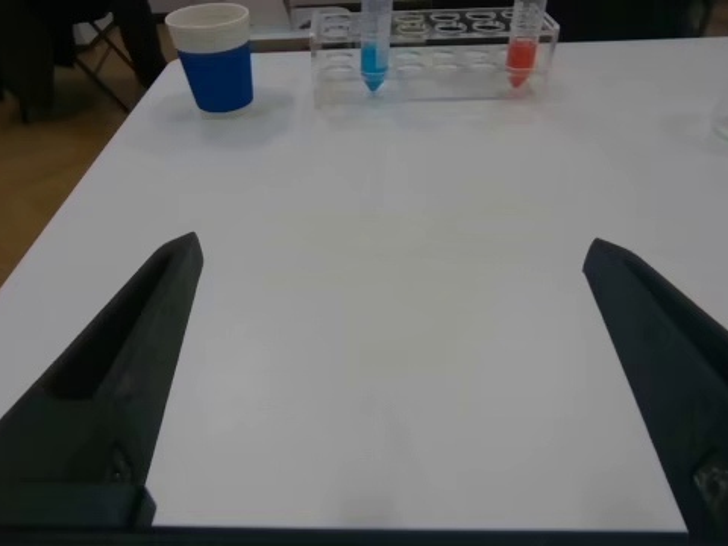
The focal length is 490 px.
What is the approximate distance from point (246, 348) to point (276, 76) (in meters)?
0.40

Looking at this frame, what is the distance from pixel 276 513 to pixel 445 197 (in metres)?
0.26

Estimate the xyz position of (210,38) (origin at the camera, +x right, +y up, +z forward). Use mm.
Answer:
(-138, 210, 432)

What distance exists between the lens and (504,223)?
362 millimetres

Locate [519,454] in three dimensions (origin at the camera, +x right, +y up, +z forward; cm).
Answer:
(7.4, -8.6, 23.5)

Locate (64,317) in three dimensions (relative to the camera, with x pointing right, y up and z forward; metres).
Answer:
(-0.189, -0.028, 0.302)

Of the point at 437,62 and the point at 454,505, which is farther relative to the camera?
the point at 437,62

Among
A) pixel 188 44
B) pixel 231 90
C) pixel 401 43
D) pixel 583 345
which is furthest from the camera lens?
pixel 401 43

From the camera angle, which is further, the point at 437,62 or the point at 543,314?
the point at 437,62

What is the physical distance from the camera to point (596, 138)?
44.9 centimetres

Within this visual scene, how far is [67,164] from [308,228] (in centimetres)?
187.6

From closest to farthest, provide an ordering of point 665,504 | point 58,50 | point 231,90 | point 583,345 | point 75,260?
point 665,504
point 583,345
point 75,260
point 231,90
point 58,50

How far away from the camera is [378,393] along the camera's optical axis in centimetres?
26.0

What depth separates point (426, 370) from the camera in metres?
0.27

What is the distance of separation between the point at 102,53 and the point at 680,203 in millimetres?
3105

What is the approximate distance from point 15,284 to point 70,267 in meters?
0.04

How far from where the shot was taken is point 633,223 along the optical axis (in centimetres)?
36.0

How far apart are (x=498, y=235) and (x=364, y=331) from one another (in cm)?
12.9

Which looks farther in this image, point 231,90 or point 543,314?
point 231,90

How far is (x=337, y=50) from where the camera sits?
52.1 cm

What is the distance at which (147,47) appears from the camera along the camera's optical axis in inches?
74.81

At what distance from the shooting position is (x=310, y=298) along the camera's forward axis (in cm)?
31.1

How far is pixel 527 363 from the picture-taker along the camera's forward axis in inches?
10.75
